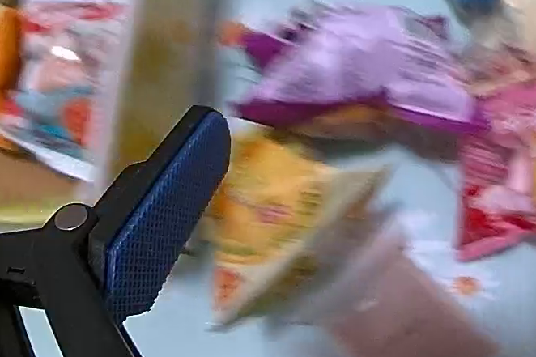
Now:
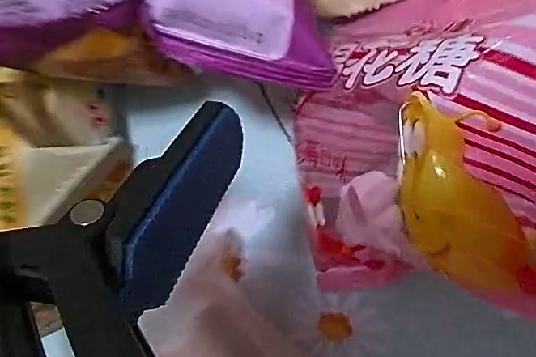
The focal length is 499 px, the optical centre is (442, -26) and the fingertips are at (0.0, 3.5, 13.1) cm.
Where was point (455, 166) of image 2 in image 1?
out of view
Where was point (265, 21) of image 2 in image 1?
[456, 100]
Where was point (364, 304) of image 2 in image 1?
[484, 269]
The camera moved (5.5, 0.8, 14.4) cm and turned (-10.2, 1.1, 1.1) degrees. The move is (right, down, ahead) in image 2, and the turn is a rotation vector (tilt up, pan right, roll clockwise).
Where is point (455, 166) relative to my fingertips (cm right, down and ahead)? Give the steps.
Match in image 1: out of view, so can't triangulate
Depth by eye ≈ 11.0 cm
Right of the camera ≈ 0.3 cm
Down from the camera ≈ 4.5 cm
Offset = (right, down, depth) - fingertips = (0.3, 4.5, 11.0) - (0.0, 3.5, 13.1) = (0.3, 1.0, -2.1) cm
Between the fingers? yes
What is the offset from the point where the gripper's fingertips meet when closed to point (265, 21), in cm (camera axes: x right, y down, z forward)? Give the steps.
Match in image 1: (456, 100)
Lens distortion: small
With the camera's turn undone = (456, 100) rotated by (10.2, -1.1, -1.1) degrees = (448, 8)
Shift in x = 448 - 265 = 183 px
Pixels from centre = 448 - 442 = 6 px
Depth = (focal length · move right - pixels from centre · move ahead) / shift = (499 · 5.5 - 6 · 14.4) / 183 = (2744.5 - 86.4) / 183 = 2658.1 / 183 = 14.5 cm
Right of the camera ≈ -5.4 cm
Down from the camera ≈ 1.4 cm
Offset = (right, down, depth) - fingertips = (-5.4, 1.4, 14.5) - (0.0, 3.5, 13.1) = (-5.4, -2.1, 1.4) cm
Between the fingers? no
